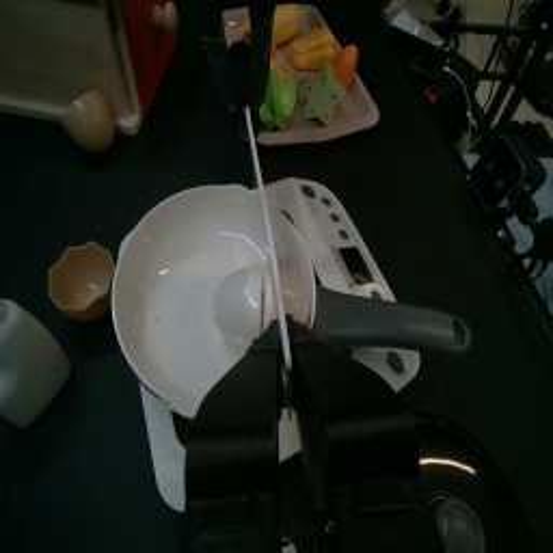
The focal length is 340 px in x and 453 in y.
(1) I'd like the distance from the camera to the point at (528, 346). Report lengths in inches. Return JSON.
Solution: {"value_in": 10.8}
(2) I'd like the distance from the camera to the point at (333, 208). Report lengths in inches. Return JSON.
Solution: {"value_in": 11.5}
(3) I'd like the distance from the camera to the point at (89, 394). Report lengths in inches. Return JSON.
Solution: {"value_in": 8.7}
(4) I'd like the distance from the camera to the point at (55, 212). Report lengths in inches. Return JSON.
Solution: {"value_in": 11.4}
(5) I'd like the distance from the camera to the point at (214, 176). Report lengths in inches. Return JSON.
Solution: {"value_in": 12.8}
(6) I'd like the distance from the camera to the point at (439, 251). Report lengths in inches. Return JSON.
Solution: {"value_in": 12.3}
